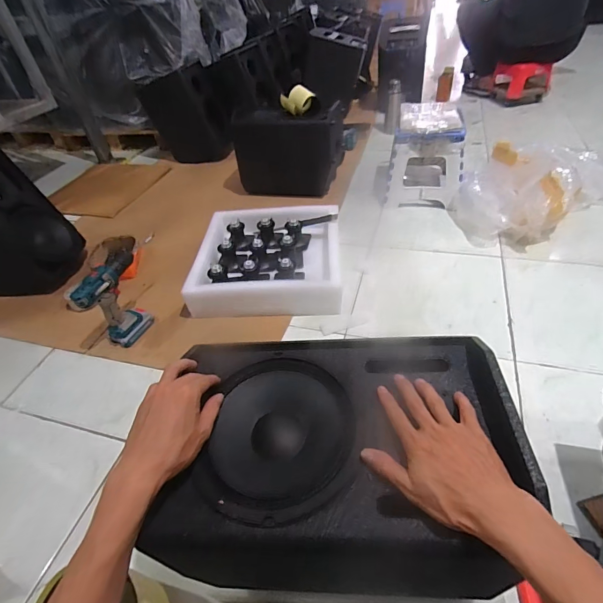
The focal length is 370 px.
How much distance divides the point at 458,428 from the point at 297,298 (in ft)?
2.13

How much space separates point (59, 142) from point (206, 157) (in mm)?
990

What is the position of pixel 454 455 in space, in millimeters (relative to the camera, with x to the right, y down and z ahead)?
(143, 144, 342)

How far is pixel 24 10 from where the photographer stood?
152.0 cm

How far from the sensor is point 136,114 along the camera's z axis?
1868mm

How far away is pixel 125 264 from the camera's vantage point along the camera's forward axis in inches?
36.72

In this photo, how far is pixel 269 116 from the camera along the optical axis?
140.6 centimetres

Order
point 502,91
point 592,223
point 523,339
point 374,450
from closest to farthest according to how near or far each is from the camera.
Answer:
point 374,450 < point 523,339 < point 592,223 < point 502,91

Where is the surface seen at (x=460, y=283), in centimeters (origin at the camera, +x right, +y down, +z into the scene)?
(45.1, -5.0, 104.1)

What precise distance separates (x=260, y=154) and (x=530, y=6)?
1491mm

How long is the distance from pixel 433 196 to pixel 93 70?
1636 millimetres

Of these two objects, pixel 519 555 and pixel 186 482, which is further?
pixel 186 482

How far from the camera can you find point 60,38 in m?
1.58

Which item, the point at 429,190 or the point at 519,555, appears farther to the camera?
the point at 429,190

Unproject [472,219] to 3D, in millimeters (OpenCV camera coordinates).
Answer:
(549, -262, 1175)

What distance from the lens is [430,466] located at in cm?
33.9

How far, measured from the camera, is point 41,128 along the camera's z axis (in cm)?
209.9

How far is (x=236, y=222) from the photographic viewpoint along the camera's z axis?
117.8 centimetres

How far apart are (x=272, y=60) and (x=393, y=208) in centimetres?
132.3

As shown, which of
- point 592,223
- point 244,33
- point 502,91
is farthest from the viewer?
point 244,33

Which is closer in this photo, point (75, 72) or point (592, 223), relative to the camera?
point (592, 223)

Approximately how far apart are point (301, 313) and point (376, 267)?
0.28m

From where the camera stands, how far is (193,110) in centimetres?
167.0
